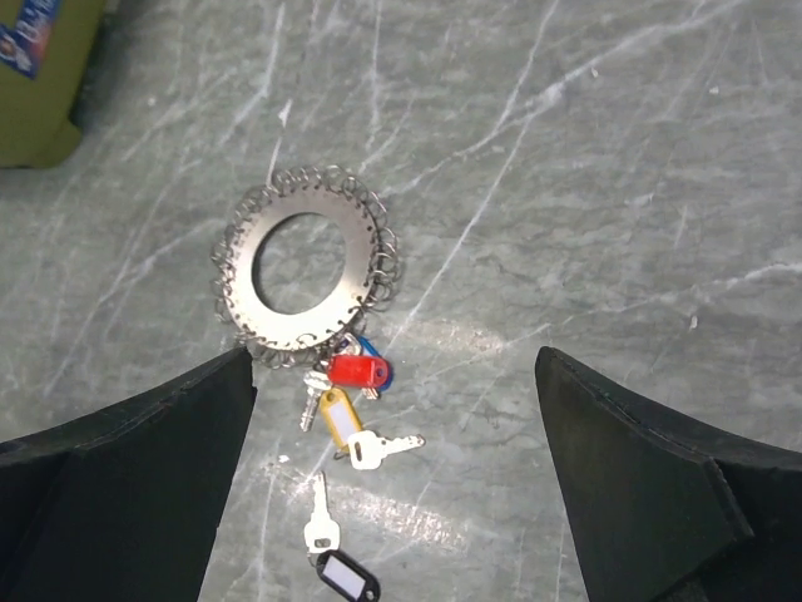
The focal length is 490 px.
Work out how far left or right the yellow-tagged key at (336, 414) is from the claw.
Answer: 48 mm left
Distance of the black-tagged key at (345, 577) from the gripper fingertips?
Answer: approximately 245 mm
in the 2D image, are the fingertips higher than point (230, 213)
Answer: no
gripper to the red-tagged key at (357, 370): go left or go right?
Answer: left
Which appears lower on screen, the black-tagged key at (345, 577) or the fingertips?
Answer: the black-tagged key at (345, 577)
